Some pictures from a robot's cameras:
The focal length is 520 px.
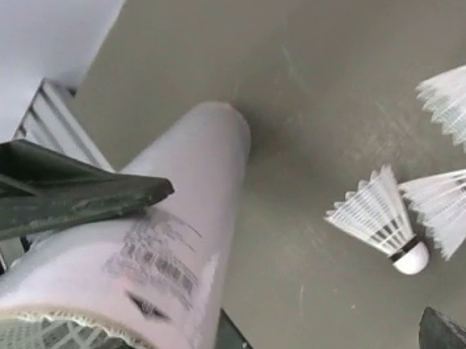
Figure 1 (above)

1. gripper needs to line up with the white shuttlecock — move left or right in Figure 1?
right
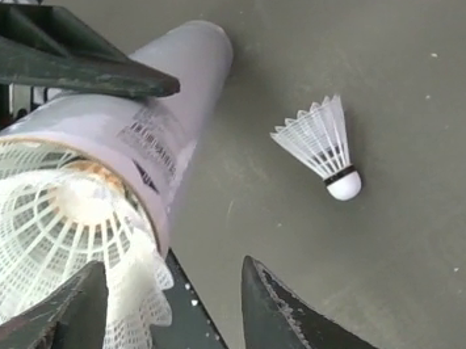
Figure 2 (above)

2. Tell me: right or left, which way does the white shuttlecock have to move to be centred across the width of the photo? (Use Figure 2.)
left
